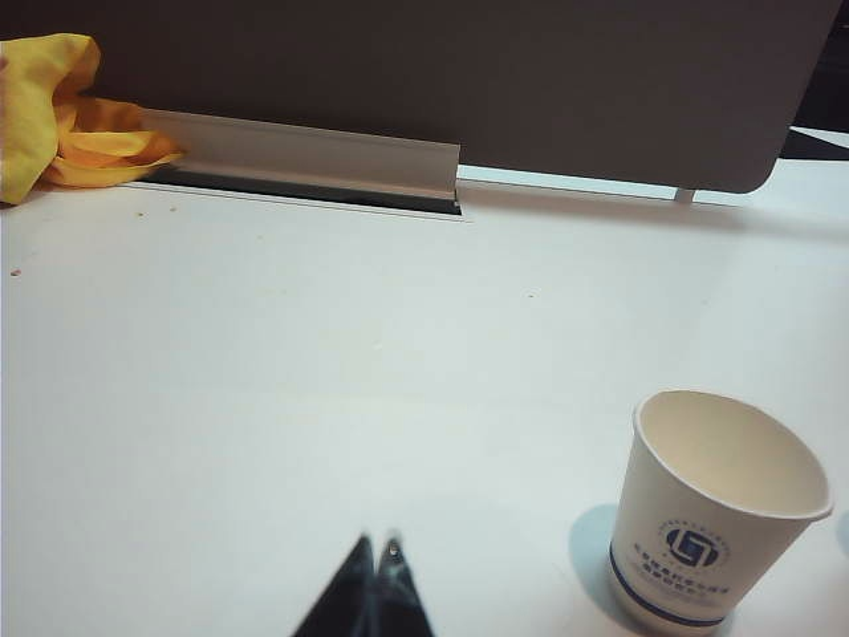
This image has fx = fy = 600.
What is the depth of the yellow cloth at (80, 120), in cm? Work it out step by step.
Physical span ~ 14.5 cm
Edge pixels: (64, 33), (92, 185)
Span in pixels = sqrt((92 - 64)**2 + (185 - 33)**2) = 155 px
Distance = focal length * physical span / span in pixels = 600 * 14.5 / 155 = 56.1 cm
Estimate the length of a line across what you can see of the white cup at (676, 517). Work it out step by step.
Physical span ~ 10.1 cm
Edge pixels: (611, 583), (774, 419)
Span in pixels = sqrt((774 - 611)**2 + (583 - 419)**2) = 231 px
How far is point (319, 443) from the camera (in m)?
0.333
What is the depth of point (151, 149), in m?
0.664
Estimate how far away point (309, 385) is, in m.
0.377
